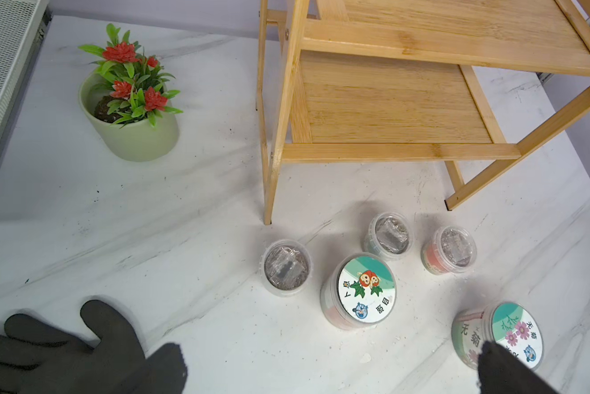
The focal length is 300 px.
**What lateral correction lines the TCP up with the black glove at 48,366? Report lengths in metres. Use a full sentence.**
The arm's lateral step to align the jaws with the black glove at 48,366 is 0.302 metres left.

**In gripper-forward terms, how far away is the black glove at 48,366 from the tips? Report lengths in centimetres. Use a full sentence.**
For the fingertips to be even with the black glove at 48,366, the arm must advance 14.2 centimetres.

